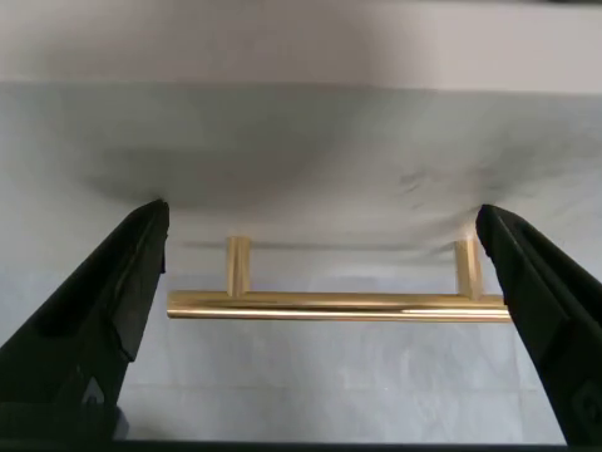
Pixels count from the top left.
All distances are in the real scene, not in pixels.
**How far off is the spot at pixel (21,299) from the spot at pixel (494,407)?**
74.2cm

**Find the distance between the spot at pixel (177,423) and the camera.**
58.4cm

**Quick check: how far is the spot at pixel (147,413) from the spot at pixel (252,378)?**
15.7cm

